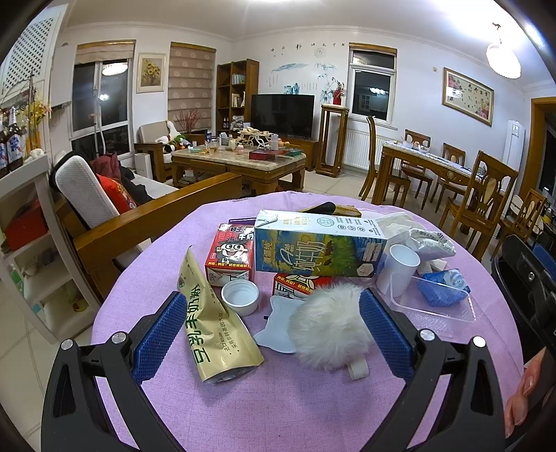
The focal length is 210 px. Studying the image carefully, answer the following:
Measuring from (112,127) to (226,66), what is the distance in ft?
8.225

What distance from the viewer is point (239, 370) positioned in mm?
141

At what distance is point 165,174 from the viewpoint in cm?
247.5

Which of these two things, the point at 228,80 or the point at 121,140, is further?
the point at 228,80

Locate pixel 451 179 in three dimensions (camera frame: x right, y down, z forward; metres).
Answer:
(1.555, -0.470, 1.346)

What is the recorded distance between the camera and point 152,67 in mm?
2258

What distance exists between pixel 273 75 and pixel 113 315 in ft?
14.328

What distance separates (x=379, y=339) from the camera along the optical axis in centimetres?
8.0

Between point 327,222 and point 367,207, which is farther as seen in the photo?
point 367,207

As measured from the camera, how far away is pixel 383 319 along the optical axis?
0.264ft

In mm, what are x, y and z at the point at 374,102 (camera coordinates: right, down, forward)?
(1662, -2166, 2769)

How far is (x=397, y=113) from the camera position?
8.510 ft

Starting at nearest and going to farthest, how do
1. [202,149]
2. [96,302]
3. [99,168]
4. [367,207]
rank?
[367,207], [96,302], [99,168], [202,149]

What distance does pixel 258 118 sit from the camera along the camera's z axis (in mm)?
3446

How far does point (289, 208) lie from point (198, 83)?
13.851ft

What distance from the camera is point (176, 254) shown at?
0.249 m

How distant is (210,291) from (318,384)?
120mm

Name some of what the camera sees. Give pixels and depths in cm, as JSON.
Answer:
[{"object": "beige pouch", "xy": [212, 323], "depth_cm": 16.4}, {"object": "white fluffy ball", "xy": [330, 330], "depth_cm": 13.3}, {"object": "white cap", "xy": [240, 296], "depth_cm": 20.5}, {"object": "purple cloth", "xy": [313, 410], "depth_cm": 11.4}, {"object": "large milk carton", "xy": [318, 249], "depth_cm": 18.7}, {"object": "red milk box", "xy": [231, 254], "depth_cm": 22.8}]
